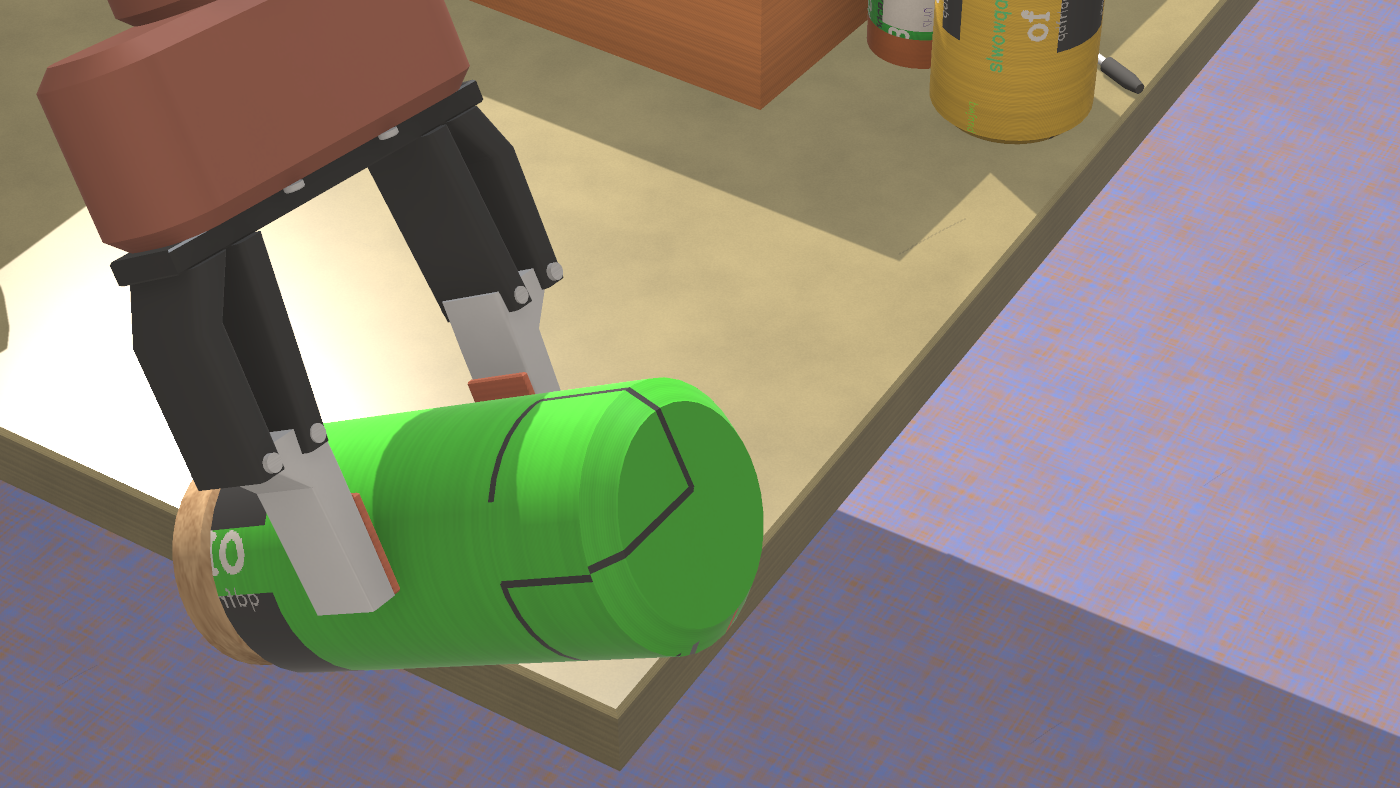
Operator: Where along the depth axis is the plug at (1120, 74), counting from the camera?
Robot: About 109.4 cm.
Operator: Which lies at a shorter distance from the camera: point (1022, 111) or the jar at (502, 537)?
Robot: The jar at (502, 537).
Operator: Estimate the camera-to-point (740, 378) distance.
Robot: About 94.9 cm.
